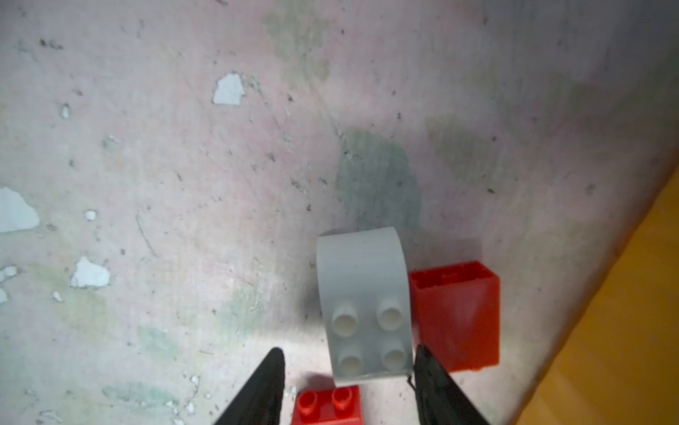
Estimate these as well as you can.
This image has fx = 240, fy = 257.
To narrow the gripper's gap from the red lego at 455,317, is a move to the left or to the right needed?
right

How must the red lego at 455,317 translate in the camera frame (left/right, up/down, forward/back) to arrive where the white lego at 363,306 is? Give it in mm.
left 36, then up 7, then back 9

